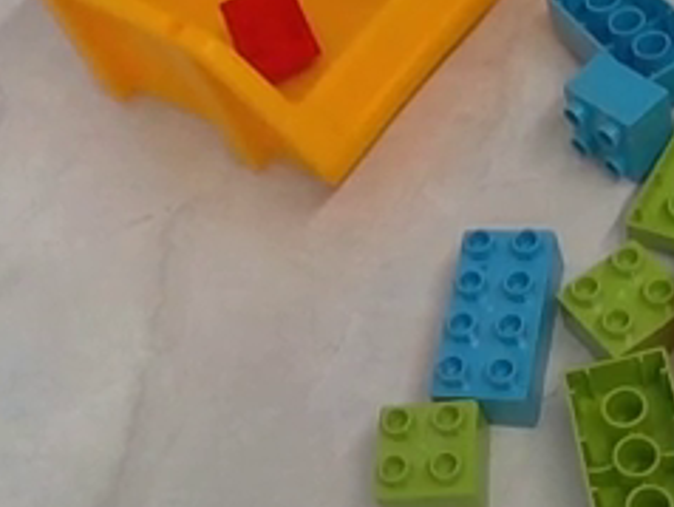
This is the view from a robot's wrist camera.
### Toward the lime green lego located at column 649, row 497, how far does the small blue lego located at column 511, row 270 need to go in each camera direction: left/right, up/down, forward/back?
3.3 cm to the right, 6.6 cm down, 4.7 cm back

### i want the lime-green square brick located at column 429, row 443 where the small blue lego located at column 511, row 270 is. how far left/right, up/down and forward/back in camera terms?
2.7 cm to the right, 5.4 cm up, 1.9 cm forward

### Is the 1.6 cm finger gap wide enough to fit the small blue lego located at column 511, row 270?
No

